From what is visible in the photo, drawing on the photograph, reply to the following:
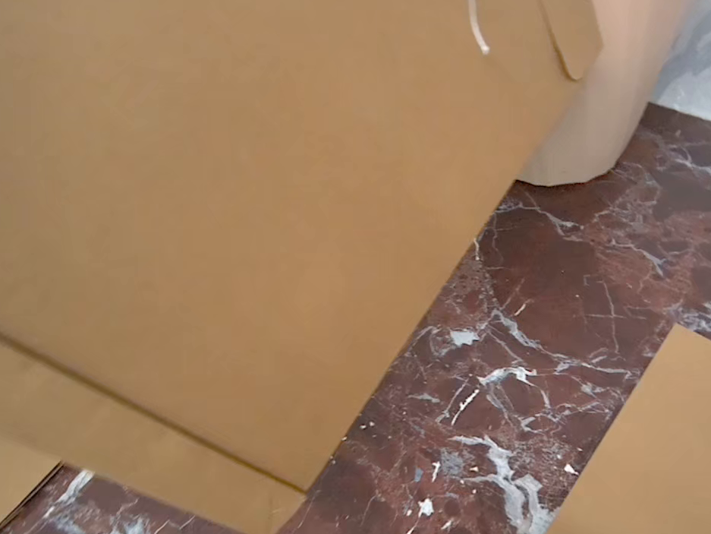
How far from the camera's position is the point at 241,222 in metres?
0.197

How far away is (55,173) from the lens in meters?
0.160

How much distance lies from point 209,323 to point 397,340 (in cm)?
9.4

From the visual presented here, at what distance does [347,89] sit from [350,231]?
0.053 metres

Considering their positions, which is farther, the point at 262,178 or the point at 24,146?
the point at 262,178

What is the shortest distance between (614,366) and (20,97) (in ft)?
1.154

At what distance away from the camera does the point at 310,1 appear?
0.200 metres

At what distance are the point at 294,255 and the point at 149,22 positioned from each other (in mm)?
84

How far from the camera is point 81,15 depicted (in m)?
0.159

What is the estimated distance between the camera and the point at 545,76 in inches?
11.44

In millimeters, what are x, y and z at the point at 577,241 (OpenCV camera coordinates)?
(195, -20, 429)

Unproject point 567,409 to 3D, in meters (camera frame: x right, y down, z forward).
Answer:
(0.148, 0.092, 0.330)

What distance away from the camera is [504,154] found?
10.96 inches

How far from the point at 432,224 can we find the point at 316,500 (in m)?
0.180

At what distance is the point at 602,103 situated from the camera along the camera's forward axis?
401 millimetres

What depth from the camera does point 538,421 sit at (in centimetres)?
32.7

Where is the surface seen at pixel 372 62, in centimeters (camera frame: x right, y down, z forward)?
(0.9, -7.6, 22.0)

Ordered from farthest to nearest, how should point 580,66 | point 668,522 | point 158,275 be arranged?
point 580,66 > point 668,522 > point 158,275

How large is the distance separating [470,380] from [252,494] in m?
0.187

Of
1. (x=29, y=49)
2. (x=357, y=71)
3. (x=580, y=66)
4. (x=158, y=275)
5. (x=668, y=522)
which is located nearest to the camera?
(x=29, y=49)

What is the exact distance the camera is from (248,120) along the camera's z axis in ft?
0.632

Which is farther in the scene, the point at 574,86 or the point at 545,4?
the point at 574,86
